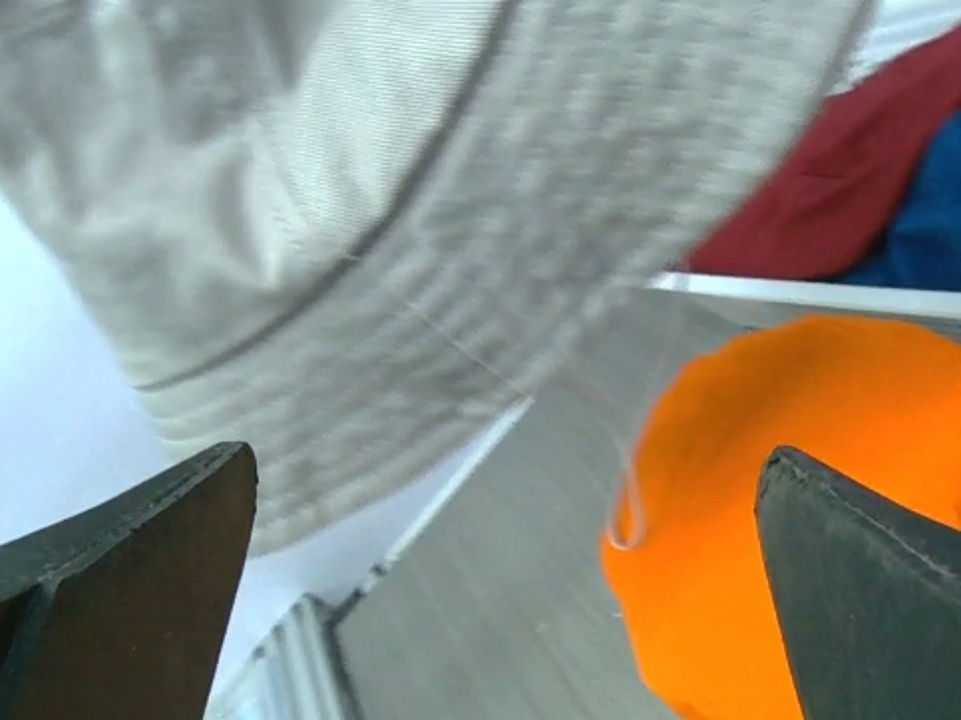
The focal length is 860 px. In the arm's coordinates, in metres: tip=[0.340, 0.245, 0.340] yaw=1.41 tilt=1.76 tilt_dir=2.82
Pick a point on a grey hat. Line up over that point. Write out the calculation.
Grey hat: at (363, 130)
Going straight down, the gripper lands: below the image
Error right in the image ≈ 0.005 m
Error up in the image ≈ 0.053 m
Image right, in the arm's axes = (cos(yaw), sin(yaw)) = (cos(1.41), sin(1.41)) = (0.160, 0.987)
Image up, in the arm's axes = (-sin(yaw), cos(yaw)) = (-0.987, 0.160)
Move = error right × image right + error up × image up = 0.005 × (0.160, 0.987) + 0.053 × (-0.987, 0.160) = (-0.052, 0.013) m
New position = tip + move = (0.340, 0.245) + (-0.052, 0.013) = (0.288, 0.258) m
Distance to move = √((-0.052)² + 0.013²) = 0.054 m
Lined up before moving (within 0.02 m)? 0.054 ≥ 0.02, so no
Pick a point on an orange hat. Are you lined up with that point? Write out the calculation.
Orange hat: at (918, 426)
Going straight down, the gripper lands: below the image
Error right in the image ≈ 0.055 m
Error up in the image ≈ 0.055 m
Image right, in the arm's axes = (cos(yaw), sin(yaw)) = (cos(1.41), sin(1.41)) = (0.160, 0.987)
Image up, in the arm's axes = (-sin(yaw), cos(yaw)) = (-0.987, 0.160)
Move = error right × image right + error up × image up = 0.055 × (0.160, 0.987) + 0.055 × (-0.987, 0.160) = (-0.045, 0.063) m
New position = tip + move = (0.340, 0.245) + (-0.045, 0.063) = (0.295, 0.308) m
Distance to move = √((-0.045)² + 0.063²) = 0.077 m
Lined up (within 0.02 m)? 0.077 ≥ 0.02, so no
